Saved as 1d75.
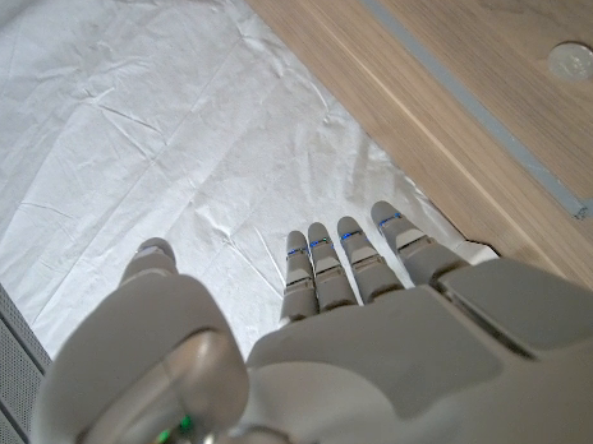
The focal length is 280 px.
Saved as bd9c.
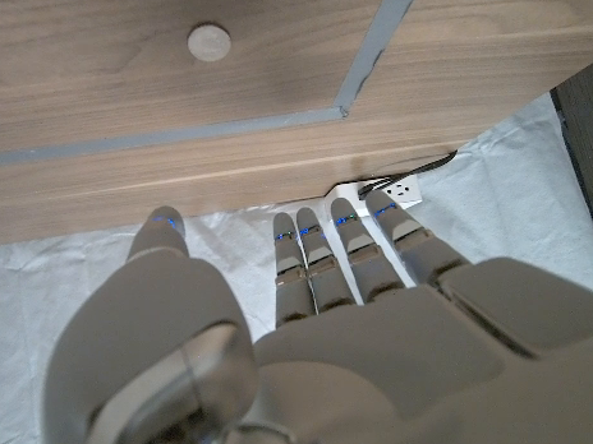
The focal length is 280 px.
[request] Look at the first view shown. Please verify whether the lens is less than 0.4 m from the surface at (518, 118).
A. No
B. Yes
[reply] B. Yes
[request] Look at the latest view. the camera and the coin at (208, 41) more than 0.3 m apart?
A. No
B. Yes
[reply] A. No
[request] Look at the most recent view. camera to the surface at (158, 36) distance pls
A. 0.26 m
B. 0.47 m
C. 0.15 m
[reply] C. 0.15 m
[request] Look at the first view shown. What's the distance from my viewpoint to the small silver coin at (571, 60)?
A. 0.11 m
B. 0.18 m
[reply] B. 0.18 m
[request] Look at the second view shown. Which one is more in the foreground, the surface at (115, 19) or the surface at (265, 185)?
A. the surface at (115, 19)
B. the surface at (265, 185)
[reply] A. the surface at (115, 19)
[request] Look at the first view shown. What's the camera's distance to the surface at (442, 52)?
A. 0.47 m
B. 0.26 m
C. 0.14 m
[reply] B. 0.26 m
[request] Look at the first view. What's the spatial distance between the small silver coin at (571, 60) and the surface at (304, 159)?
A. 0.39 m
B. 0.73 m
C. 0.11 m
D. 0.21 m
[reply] A. 0.39 m
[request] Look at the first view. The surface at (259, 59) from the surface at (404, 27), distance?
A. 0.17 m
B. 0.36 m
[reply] B. 0.36 m
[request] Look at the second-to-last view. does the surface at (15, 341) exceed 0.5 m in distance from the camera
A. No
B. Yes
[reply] B. Yes
